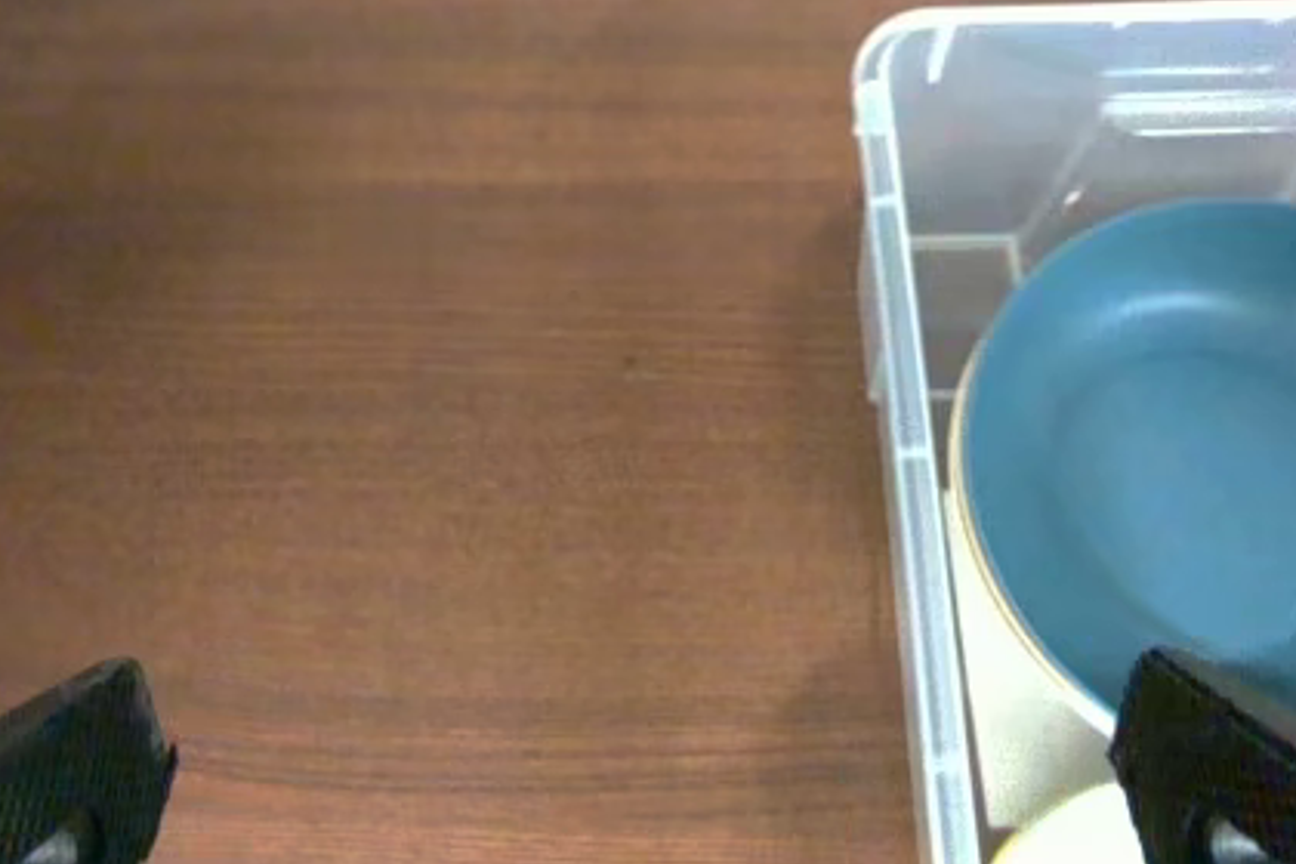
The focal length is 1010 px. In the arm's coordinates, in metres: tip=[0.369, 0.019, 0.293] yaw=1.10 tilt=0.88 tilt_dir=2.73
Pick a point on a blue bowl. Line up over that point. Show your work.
Blue bowl: pixel (1282, 476)
Spot straight below the gripper: (694, 781)
Offset right in the picture ≈ 0.223 m
Offset up in the picture ≈ 0.107 m
Picture right, in the arm's axes = (cos(yaw), sin(yaw)) = (cos(1.10), sin(1.10)) = (0.454, 0.891)
Picture up, in the arm's axes = (-sin(yaw), cos(yaw)) = (-0.891, 0.454)
Move = offset right × picture right + offset up × picture up = 0.223 × (0.454, 0.891) + 0.107 × (-0.891, 0.454) = (0.006, 0.247) m
New position = tip + move = (0.369, 0.019) + (0.006, 0.247) = (0.375, 0.266) m
Distance to move = √(0.006² + 0.247²) = 0.247 m
Lined up before the move (within 0.02 m)? 0.247 ≥ 0.02, so no
